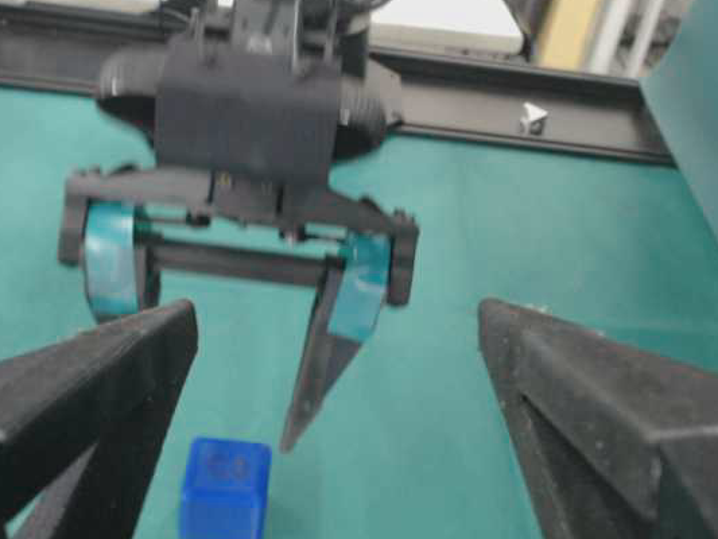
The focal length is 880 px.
Operator: How far does the camera sit from the black rail @ (520, 99)?
Robot: Maybe 84.2 centimeters.
Operator: I'm trying to figure out if the spot at pixel (628, 244) or the spot at pixel (641, 33) is closer to the camera. Which?
Robot: Closer: the spot at pixel (628, 244)
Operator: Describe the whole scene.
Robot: Two dark, blurry gripper jaws frame a green surface, with a bright blue block near the bottom left. Beyond it is a black robotic gripper with shiny teal strips on its fingers. A dark rail runs across the back, with a small white object on it and pale and yellow items behind.
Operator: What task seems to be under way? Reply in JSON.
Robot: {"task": "possibly picking up or handling a blue block", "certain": false}
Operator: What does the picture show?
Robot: A robot's wrist camera looks past its dark gripper jaws at a blue block and another black robotic gripper over a green surface.
Operator: Which is nearer in depth, the spot at pixel (158, 340) or the spot at pixel (420, 159)?
Robot: Closer: the spot at pixel (158, 340)
